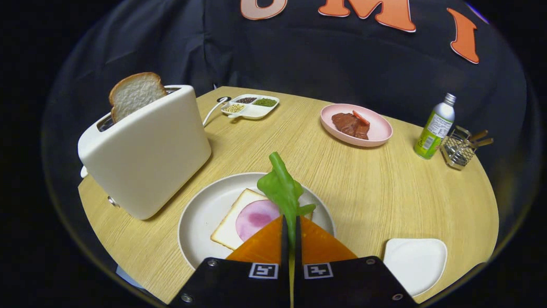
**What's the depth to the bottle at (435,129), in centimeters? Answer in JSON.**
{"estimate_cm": 26.3}

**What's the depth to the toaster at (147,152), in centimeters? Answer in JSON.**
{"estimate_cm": 18.4}

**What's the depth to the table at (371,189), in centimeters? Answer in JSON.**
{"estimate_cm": 27.0}

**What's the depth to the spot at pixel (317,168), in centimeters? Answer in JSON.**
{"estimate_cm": 32.3}

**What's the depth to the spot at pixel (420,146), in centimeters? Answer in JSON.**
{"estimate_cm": 32.5}

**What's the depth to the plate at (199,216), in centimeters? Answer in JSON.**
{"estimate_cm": 21.8}

